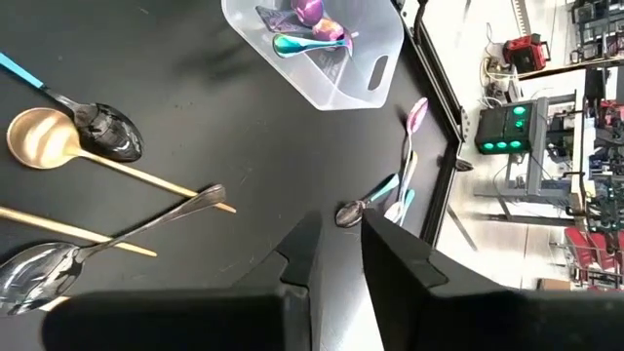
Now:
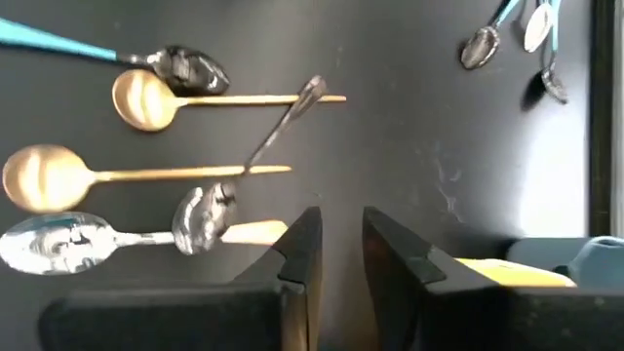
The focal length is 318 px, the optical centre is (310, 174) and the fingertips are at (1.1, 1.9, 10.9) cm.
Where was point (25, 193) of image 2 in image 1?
out of view
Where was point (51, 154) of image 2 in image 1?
out of view
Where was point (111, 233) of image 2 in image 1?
out of view
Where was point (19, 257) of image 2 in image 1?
out of view
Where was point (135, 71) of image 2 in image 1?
[53, 110]
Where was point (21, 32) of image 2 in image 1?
out of view
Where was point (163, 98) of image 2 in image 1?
[67, 145]
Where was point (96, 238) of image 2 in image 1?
out of view
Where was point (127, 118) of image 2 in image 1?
[12, 146]
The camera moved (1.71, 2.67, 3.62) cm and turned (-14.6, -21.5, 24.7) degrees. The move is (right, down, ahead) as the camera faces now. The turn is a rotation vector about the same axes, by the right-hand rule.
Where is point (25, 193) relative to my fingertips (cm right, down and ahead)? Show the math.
Same point in image 1: out of view, so can't triangulate
Estimated depth ≈ 17.9 cm
Right of the camera ≈ -16.2 cm
Down from the camera ≈ 1.1 cm
From the fingertips = (right, down, depth) - fingertips = (-16.2, 1.1, 17.9) - (1.1, 1.9, 10.9) = (-17.3, -0.8, 7.0) cm
Between the fingers? no
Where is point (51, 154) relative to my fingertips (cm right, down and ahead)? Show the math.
Same point in image 1: out of view, so can't triangulate
Estimated depth ≈ 19.0 cm
Right of the camera ≈ -15.7 cm
Down from the camera ≈ -1.2 cm
From the fingertips = (right, down, depth) - fingertips = (-15.7, -1.2, 19.0) - (1.1, 1.9, 10.9) = (-16.8, -3.1, 8.1) cm
Between the fingers? no
